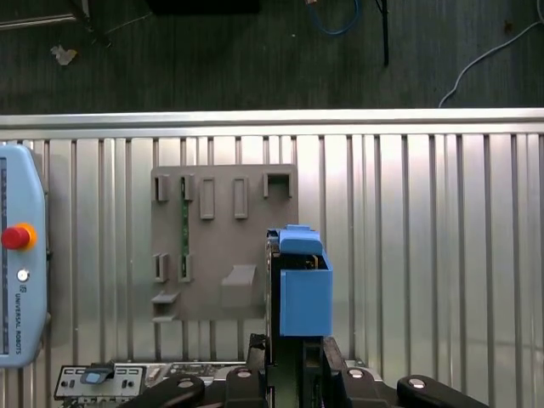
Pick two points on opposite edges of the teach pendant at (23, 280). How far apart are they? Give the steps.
Physical size ≈ 29.0 cm
Edge pixels: (23, 146), (23, 366)
Size in the image = 366 - 146 = 220 px
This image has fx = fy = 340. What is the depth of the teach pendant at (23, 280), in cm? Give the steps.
Depth = focal length × physical size / size in the image = 340 × 29.0 / 220 = 44.8 cm
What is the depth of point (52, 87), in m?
1.307
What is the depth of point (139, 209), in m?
0.479
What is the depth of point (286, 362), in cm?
13.0
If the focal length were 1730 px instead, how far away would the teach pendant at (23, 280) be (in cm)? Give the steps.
Depth = focal length × physical size / size in the image = 1730 × 29.0 / 220 = 228.0 cm
